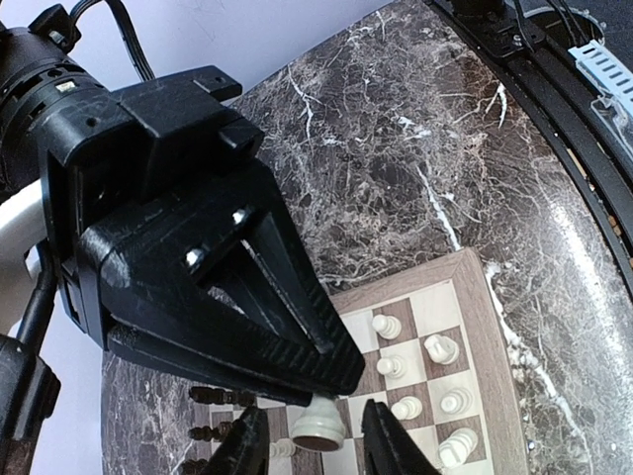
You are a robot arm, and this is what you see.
Which has more distance from the camera: the surface at [220, 437] or the surface at [173, 176]? Tell me briefly.
Answer: I'd go with the surface at [220, 437].
Estimate how far from the lens the surface at [575, 208] is. Give it in centimetres. Tell me briefly.
Answer: It's 20.2 cm away.
The surface at [467, 420] to the surface at [575, 208], how far in centimetres? Tell me briefly.
Answer: Estimated: 17.3 cm.
